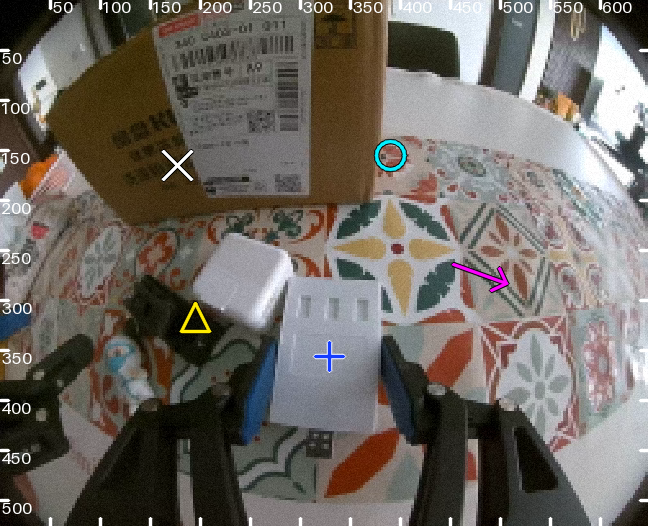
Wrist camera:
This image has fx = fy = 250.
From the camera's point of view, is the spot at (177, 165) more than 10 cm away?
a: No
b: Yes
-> b
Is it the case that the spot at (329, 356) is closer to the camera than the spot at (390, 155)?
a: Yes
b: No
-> a
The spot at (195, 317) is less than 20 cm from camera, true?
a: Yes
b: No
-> a
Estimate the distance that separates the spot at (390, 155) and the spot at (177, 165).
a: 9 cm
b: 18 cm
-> b
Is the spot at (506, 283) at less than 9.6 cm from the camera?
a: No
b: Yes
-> a
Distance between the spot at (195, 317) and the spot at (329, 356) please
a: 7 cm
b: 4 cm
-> a
